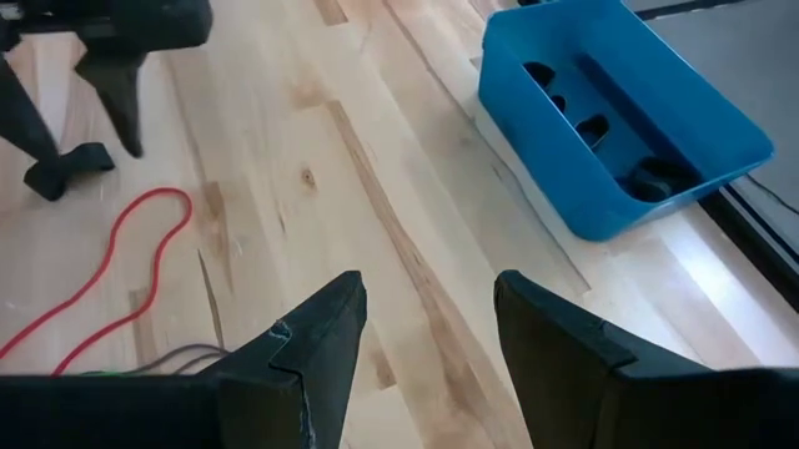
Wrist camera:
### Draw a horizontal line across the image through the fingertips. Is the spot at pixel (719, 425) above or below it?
below

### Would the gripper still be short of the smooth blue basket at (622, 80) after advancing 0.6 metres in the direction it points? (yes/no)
no

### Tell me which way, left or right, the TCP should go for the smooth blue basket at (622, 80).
right

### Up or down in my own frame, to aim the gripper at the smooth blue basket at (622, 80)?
up

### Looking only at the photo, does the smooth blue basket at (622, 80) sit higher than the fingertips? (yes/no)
yes

